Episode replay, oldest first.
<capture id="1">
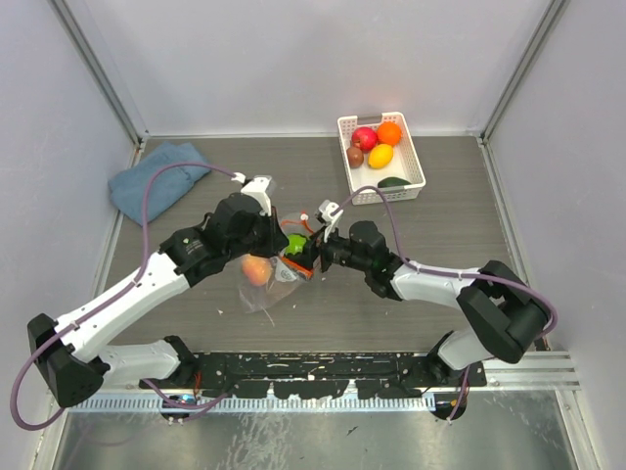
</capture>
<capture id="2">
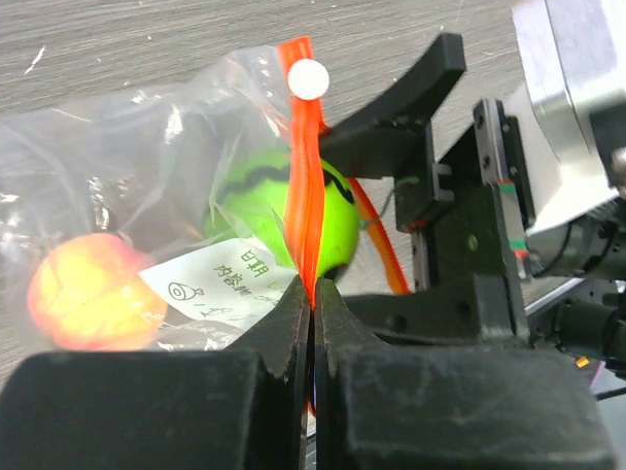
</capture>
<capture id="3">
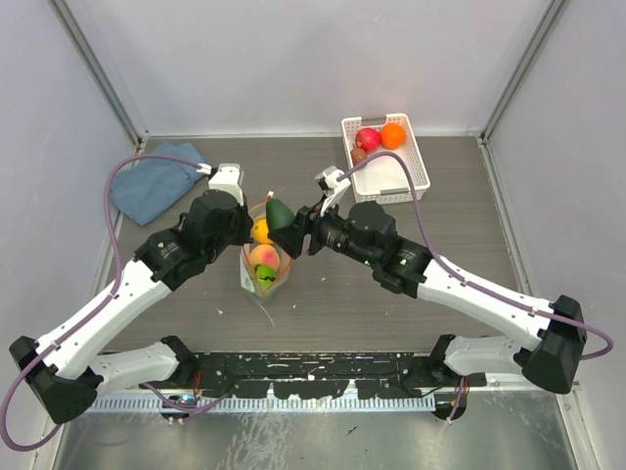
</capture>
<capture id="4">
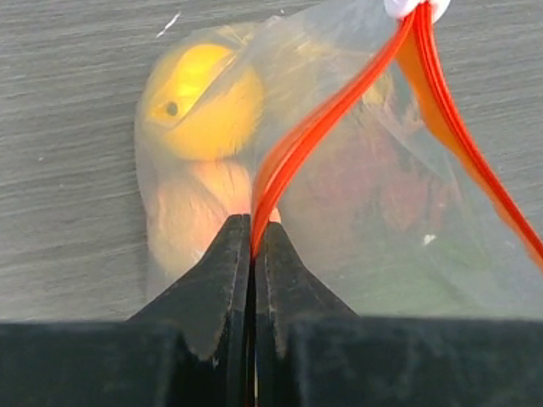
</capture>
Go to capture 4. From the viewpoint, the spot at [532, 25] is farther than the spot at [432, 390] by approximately 41.0 centimetres.
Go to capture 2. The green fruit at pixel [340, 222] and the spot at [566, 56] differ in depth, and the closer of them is the spot at [566, 56].
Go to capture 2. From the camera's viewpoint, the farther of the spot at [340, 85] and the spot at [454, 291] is the spot at [340, 85].
